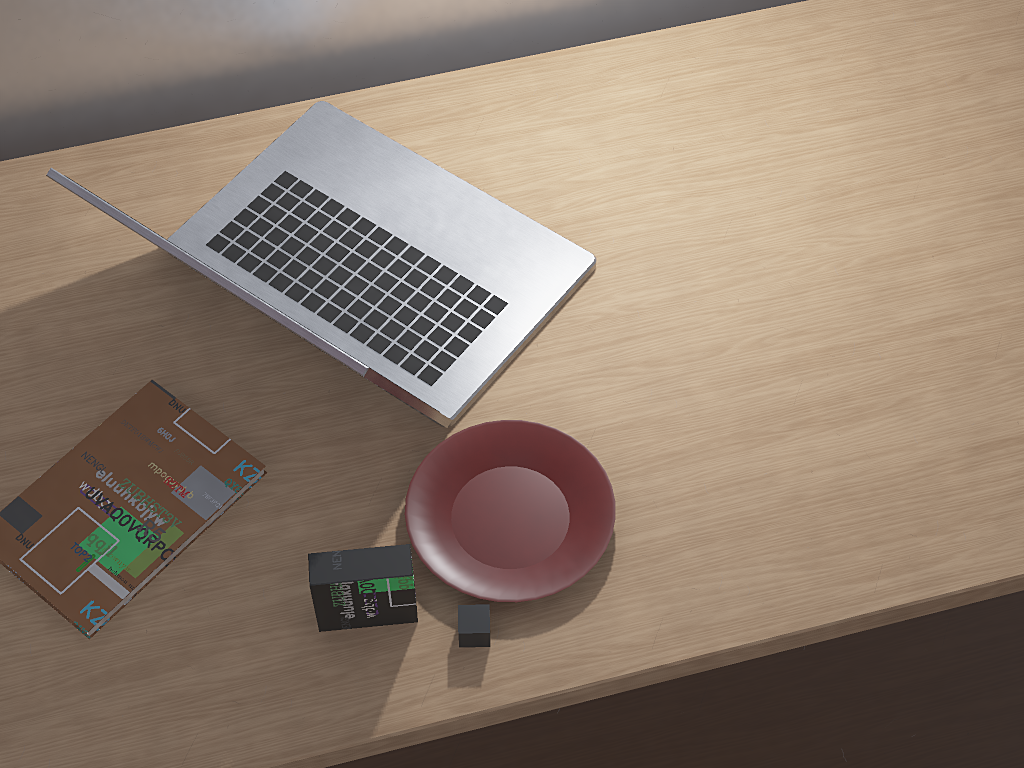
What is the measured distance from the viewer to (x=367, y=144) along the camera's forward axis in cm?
170.4

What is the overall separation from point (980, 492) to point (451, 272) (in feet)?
1.64

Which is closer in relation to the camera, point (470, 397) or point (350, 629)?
point (350, 629)

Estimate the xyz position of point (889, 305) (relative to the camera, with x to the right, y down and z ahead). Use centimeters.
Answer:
(34.0, -7.1, 160.7)

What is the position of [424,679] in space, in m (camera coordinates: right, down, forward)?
(-0.069, 0.232, 1.403)

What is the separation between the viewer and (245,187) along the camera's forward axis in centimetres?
167.5

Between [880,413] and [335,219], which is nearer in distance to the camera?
[880,413]

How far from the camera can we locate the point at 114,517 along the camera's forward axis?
4.838 ft

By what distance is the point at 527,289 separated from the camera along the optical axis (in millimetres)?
1605

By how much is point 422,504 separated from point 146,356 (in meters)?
0.30

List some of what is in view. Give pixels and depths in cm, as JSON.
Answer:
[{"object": "book", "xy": [122, 507], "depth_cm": 148.0}, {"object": "laptop", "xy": [377, 259], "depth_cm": 162.4}]

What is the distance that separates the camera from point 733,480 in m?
1.50

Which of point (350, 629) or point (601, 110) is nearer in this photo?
point (350, 629)

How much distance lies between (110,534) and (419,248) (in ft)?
1.27

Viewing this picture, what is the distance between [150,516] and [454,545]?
253 millimetres

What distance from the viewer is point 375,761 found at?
227.1 cm

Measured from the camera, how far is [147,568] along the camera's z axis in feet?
4.75

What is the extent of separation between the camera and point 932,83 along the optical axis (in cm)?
176.1
